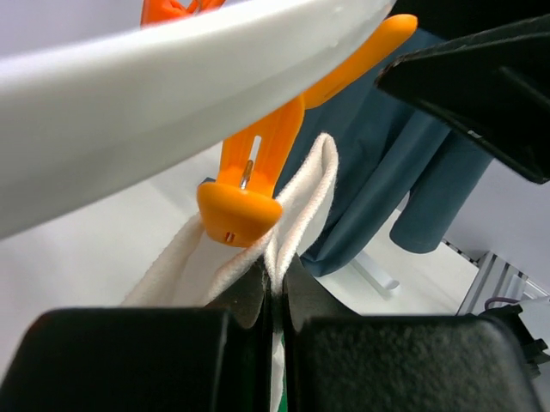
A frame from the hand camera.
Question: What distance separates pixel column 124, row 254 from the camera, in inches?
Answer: 21.1in.

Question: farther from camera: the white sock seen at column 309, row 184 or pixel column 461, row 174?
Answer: Pixel column 461, row 174.

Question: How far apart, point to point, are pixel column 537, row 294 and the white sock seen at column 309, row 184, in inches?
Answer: 31.1in.

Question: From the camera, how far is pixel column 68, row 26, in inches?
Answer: 20.8in.

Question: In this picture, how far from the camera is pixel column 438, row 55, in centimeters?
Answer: 10.3cm.

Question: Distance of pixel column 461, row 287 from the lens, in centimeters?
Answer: 66.1cm.

